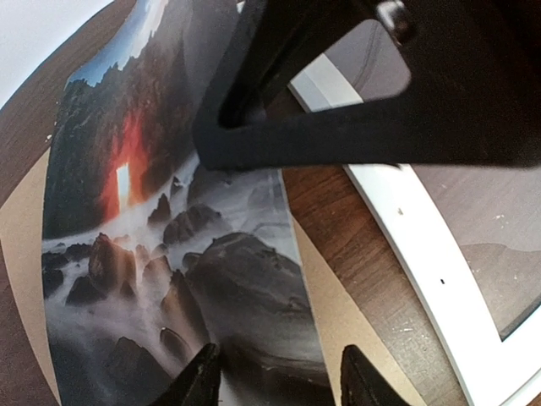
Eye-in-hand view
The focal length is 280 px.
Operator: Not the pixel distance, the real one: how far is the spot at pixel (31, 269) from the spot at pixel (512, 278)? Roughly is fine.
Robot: 44 centimetres
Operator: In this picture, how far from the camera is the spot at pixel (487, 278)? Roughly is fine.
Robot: 17 centimetres
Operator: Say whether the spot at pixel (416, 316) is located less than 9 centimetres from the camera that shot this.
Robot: nope
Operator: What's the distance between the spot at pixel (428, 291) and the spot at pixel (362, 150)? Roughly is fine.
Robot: 17 centimetres
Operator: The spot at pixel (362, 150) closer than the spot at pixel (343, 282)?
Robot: yep
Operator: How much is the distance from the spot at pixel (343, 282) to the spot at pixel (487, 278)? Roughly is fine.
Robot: 11 centimetres
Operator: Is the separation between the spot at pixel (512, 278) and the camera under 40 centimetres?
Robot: yep
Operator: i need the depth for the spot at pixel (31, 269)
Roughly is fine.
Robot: 22 centimetres
